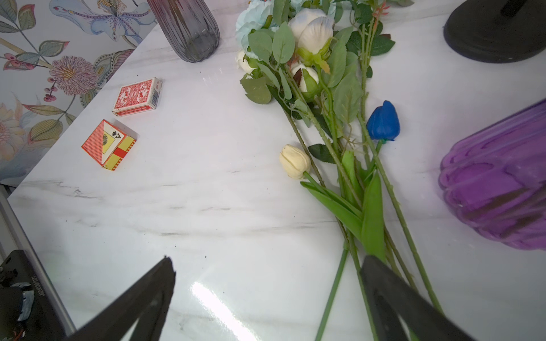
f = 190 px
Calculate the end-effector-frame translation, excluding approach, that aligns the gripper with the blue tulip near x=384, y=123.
13.4 cm right, 2.8 cm up
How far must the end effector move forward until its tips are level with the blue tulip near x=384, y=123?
Around 15.5 cm
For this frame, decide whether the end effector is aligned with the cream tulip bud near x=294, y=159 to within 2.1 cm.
No
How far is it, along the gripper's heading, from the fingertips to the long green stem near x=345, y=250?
Around 8.6 cm
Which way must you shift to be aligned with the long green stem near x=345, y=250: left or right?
Right
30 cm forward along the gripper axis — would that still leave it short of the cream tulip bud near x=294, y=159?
No
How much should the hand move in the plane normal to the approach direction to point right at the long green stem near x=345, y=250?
8.6 cm right, 8.5 cm down
